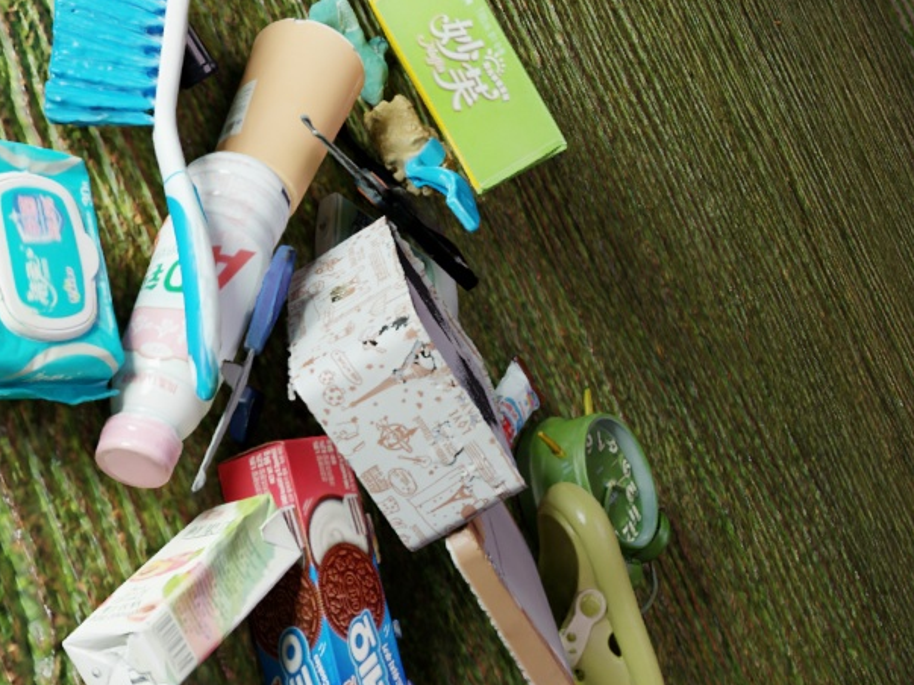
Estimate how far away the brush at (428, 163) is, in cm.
91.6
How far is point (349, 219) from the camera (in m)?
0.950
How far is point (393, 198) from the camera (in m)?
0.882
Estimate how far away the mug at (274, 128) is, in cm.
88.1
